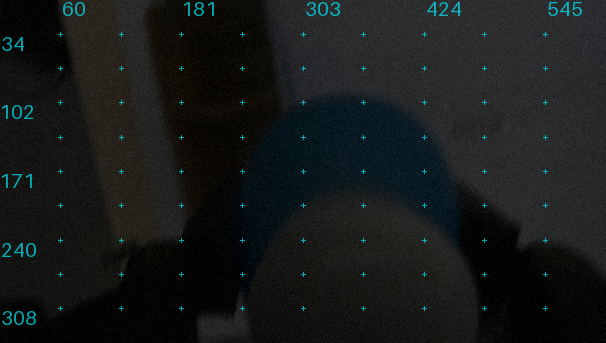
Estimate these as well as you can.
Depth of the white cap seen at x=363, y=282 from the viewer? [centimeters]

5.7

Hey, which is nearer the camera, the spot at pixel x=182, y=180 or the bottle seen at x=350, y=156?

bottle seen at x=350, y=156

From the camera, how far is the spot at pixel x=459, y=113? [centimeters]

40.6

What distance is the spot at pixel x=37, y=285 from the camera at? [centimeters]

116.0

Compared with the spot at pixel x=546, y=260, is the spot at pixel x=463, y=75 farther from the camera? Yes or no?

yes

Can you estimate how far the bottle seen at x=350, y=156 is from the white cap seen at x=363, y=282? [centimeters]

3.3

